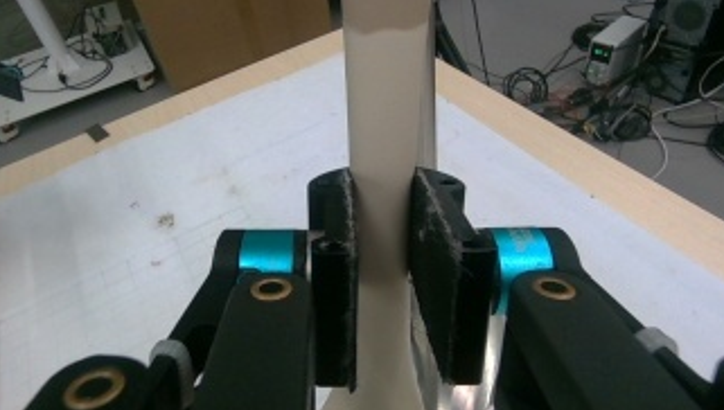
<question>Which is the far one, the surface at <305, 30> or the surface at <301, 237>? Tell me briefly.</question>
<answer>The surface at <305, 30> sits farther back.</answer>
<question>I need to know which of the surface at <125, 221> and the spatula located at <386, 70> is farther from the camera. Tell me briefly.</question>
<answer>The surface at <125, 221> is more distant.</answer>
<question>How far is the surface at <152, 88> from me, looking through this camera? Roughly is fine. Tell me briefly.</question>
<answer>I'd estimate 199 cm.</answer>
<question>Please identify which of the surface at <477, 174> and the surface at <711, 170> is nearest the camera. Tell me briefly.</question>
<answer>The surface at <477, 174> is nearer.</answer>
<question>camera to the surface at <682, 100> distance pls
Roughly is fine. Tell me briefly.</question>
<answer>149 cm.</answer>
